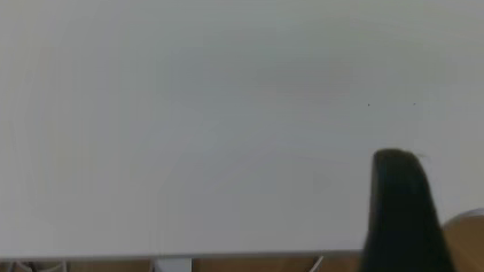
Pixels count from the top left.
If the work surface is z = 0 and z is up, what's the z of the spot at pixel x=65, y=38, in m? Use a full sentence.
Relative to the work surface, the height of the spot at pixel x=65, y=38 is 0.000 meters.
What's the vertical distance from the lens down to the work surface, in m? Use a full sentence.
The lens's height over the work surface is 0.463 meters.
